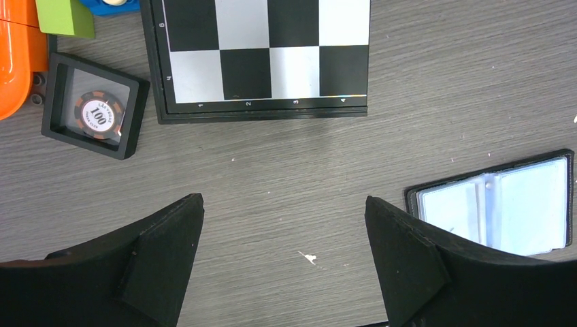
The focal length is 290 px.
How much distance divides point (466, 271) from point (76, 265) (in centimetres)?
8.5

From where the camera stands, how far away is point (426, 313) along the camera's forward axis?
0.09 meters

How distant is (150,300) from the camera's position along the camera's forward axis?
9.2 cm

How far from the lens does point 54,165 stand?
0.883ft

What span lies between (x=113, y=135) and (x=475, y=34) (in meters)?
0.32

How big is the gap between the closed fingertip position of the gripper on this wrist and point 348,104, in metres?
0.11

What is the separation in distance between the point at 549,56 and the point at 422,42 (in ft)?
0.37

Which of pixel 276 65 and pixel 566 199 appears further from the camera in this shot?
pixel 566 199

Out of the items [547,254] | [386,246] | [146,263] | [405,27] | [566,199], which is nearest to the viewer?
[146,263]

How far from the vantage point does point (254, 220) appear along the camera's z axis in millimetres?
289

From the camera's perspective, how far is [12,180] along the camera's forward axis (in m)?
0.27

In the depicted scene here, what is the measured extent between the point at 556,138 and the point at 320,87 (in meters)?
0.23

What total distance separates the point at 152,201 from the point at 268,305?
0.16 meters

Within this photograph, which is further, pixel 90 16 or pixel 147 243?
pixel 90 16

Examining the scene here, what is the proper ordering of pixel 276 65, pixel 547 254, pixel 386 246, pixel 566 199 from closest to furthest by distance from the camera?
1. pixel 386 246
2. pixel 276 65
3. pixel 566 199
4. pixel 547 254

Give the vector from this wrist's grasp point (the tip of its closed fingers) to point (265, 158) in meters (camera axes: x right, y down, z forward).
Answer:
(-0.018, -0.024, 0.122)

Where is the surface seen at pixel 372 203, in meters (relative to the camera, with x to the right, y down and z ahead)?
(0.039, 0.018, 0.138)

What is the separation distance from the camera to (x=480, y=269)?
0.200ft

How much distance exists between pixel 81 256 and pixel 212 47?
173 mm

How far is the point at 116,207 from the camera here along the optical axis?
0.925 ft

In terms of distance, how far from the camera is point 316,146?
0.27 metres

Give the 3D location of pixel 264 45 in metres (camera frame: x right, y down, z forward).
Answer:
(-0.017, -0.084, 0.208)

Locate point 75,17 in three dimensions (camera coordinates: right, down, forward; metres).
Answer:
(-0.158, -0.109, 0.216)

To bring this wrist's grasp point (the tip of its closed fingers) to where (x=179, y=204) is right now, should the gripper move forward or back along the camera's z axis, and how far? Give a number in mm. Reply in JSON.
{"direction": "back", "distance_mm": 23}

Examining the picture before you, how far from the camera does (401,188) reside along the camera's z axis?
28.2cm

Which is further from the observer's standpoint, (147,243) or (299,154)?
(299,154)

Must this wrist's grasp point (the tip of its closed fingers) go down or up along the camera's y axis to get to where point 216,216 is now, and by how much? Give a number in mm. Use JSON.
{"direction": "down", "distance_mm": 33}
